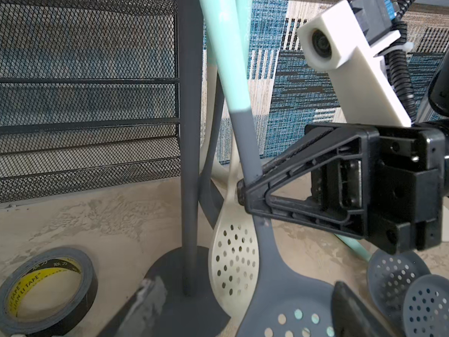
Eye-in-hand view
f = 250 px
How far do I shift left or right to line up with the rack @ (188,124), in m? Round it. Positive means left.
0.05

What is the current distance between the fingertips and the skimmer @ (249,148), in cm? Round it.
8

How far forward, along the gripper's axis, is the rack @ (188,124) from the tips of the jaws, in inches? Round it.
6

